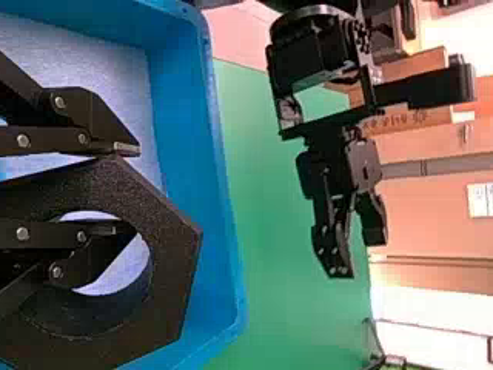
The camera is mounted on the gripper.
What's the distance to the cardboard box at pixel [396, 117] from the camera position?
approx. 265.6 centimeters
